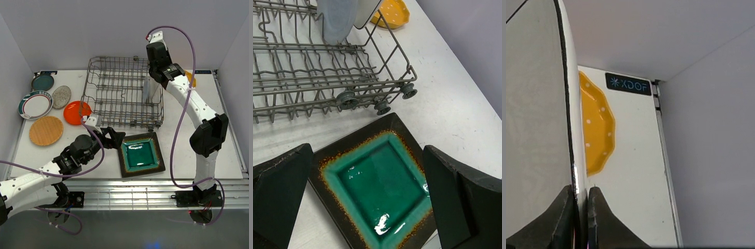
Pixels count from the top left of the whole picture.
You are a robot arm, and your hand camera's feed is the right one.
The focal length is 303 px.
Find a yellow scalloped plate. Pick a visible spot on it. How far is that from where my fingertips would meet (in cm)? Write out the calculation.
Where the fingertips would meet: pixel (582, 193), depth ~ 14.9 cm
Yellow scalloped plate: pixel (597, 128), depth ~ 51.5 cm
Ahead = object depth - fingertip depth = 51.5 - 14.9 = 36.6 cm
Right of the fingertips ~ 1.0 cm
Down from the fingertips ~ -7.1 cm
Distance = sqrt(ahead**2 + right**2 + down**2) = sqrt(36.6**2 + 1.0**2 + (-7.1)**2) = 37.3 cm
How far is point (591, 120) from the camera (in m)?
0.51
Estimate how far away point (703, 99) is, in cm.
57.1
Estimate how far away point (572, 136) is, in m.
0.13
